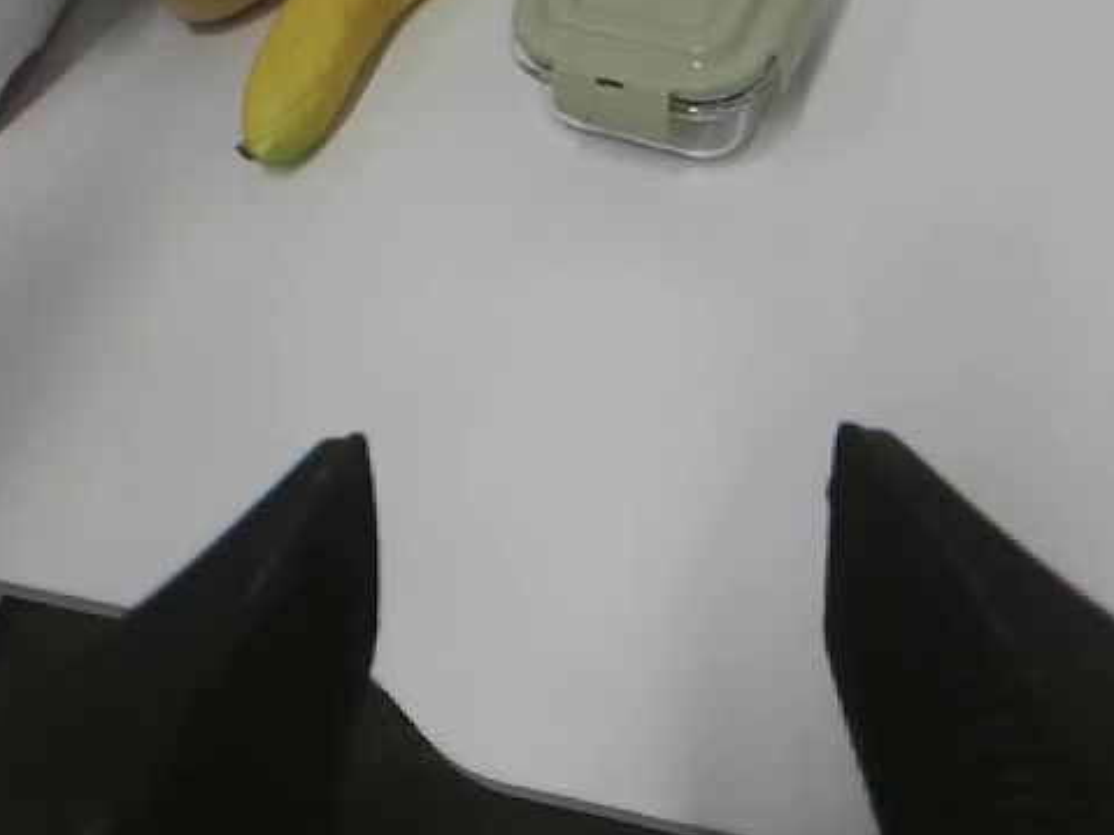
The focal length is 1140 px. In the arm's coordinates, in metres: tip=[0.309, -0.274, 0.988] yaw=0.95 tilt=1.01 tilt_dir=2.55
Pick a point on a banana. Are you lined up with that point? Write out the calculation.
Banana: pixel (375, 3)
Where the gripper would land if lowered vertically: (628, 831)
Offset right in the picture ≈ -0.098 m
Offset up in the picture ≈ 0.320 m
Picture right, in the arm's axes = (cos(yaw), sin(yaw)) = (cos(0.95), sin(0.95)) = (0.582, 0.813)
Picture up, in the arm's axes = (-sin(yaw), cos(yaw)) = (-0.813, 0.582)
Move = offset right * picture right + offset up * picture up = -0.098 * (0.582, 0.813) + 0.320 * (-0.813, 0.582) = (-0.317, 0.107) m
Target = tip + move = (0.309, -0.274) + (-0.317, 0.107) = (-0.008, -0.167) m
Distance to move = sqrt((-0.317)^2 + 0.107^2) = 0.335 m
Lined up (within 0.02 m)? 0.335 >= 0.02, so no
